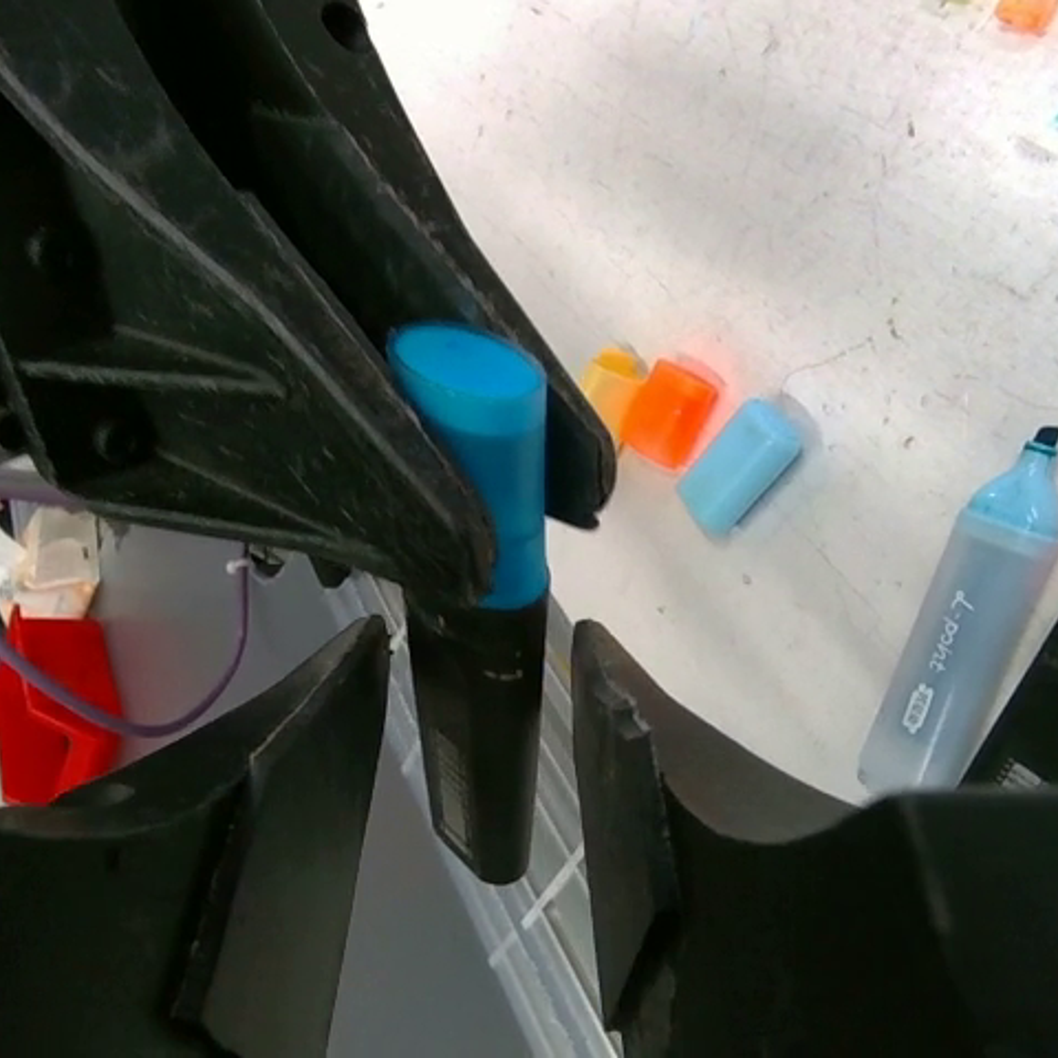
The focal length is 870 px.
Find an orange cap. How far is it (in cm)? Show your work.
Location: (673, 406)
Opposite edges: (646, 458), (691, 367)
Size in the image = sqrt((691 - 646)^2 + (458 - 367)^2) = 102 px
Real size: about 3.4 cm
Depth = focal length * real size / size in the image = 870 * 3.4 / 102 = 29.0 cm
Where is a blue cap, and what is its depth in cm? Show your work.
Location: (757, 446)
Opposite edges: (693, 514), (784, 415)
Size in the image = sqrt((784 - 693)^2 + (514 - 415)^2) = 134 px
Real size: about 4.1 cm
Depth = focal length * real size / size in the image = 870 * 4.1 / 134 = 26.6 cm
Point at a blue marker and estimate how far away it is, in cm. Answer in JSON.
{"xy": [1006, 541], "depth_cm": 20.6}
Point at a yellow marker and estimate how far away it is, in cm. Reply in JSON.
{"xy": [613, 375], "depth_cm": 30.9}
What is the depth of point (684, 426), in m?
0.29
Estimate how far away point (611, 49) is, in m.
0.34
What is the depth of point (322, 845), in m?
0.10
